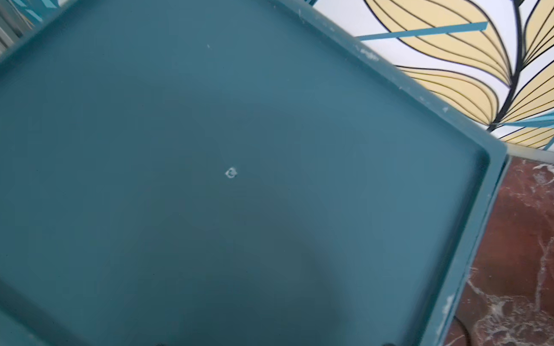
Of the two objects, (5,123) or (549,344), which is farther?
(549,344)

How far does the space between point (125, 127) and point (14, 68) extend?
0.052 meters

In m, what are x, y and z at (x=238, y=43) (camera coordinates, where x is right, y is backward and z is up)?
(-0.019, -0.145, 0.059)

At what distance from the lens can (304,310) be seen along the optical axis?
106mm

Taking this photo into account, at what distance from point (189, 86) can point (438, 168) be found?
122 millimetres

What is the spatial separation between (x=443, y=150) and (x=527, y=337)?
37.5 centimetres

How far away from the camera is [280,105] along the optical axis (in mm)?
137

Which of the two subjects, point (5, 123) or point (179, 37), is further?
point (179, 37)

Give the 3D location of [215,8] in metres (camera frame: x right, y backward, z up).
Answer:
(-0.031, -0.150, 0.077)

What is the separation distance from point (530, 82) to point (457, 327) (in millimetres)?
292

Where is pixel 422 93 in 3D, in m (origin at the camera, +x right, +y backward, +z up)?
(0.072, -0.147, 0.037)

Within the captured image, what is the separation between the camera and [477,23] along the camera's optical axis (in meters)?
0.300

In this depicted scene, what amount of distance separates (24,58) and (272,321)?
0.145m

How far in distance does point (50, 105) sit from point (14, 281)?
66 millimetres

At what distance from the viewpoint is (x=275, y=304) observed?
4.14 inches

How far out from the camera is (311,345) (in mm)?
102

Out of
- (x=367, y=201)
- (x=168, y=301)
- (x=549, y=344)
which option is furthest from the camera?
(x=549, y=344)

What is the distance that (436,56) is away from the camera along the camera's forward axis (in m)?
0.340

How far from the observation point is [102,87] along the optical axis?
126mm

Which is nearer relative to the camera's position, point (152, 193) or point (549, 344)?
point (152, 193)

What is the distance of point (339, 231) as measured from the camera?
0.120 m

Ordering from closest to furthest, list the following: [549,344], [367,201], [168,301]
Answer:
1. [168,301]
2. [367,201]
3. [549,344]

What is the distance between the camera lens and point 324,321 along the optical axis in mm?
106
